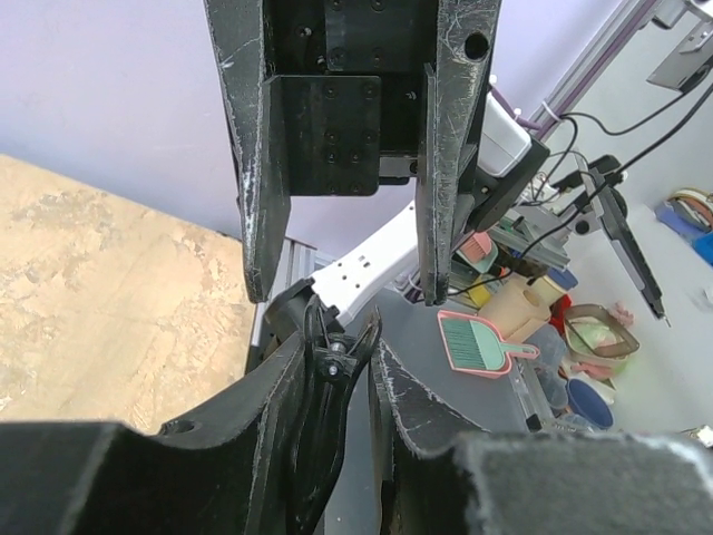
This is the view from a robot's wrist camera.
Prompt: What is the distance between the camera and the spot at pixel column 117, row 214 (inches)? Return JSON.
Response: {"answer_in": 25.7}

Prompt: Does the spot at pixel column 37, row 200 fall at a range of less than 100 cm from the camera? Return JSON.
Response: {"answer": true}

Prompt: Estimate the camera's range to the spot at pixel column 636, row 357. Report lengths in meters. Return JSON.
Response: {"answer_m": 2.294}

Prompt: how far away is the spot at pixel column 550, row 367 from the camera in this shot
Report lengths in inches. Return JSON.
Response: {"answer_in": 81.4}

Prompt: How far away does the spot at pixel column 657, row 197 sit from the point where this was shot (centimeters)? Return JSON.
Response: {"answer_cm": 255.0}

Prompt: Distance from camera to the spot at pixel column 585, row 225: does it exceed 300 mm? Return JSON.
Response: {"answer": true}

